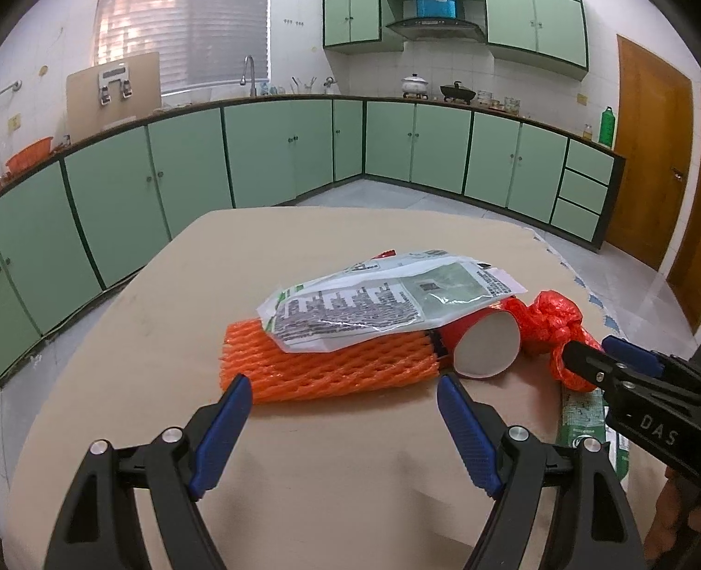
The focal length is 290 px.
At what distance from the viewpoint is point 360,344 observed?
0.522 feet

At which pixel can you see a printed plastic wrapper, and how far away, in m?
[381,304], 0.164 m

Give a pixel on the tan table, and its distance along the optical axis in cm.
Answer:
(344, 471), 12.2 cm

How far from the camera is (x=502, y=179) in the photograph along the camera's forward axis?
5.522 ft

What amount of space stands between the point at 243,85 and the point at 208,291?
5.906 feet

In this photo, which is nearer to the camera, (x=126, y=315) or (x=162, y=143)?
(x=126, y=315)

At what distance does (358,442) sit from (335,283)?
10.0 centimetres

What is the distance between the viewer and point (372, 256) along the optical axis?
299mm

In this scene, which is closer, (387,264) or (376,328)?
(376,328)

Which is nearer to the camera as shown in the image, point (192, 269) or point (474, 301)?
point (474, 301)

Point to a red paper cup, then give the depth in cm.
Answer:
[483, 346], 16.0 cm

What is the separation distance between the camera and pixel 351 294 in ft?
0.57

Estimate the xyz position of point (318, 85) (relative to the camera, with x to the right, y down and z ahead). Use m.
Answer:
(-0.276, -1.796, 2.072)

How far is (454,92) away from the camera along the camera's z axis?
1.69 m

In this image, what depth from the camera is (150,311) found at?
0.719 ft

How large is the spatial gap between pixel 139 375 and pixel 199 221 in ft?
0.97

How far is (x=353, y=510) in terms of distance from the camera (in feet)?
0.34

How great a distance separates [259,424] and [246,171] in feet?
5.13

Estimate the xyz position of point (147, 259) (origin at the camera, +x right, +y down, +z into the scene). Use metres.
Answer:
(-0.991, -0.140, 1.123)

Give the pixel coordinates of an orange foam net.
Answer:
[330,364]

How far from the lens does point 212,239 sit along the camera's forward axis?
0.34m
